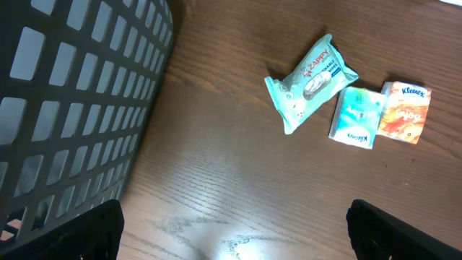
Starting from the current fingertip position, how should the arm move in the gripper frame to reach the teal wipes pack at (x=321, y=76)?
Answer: 112 mm right; 4 mm up; 226 mm forward
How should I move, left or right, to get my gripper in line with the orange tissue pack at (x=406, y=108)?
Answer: Right
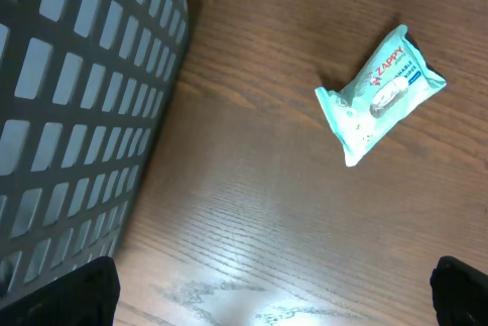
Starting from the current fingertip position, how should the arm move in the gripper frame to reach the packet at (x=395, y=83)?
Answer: 112 mm right; 5 mm up; 227 mm forward
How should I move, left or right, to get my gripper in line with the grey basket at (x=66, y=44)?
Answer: Left
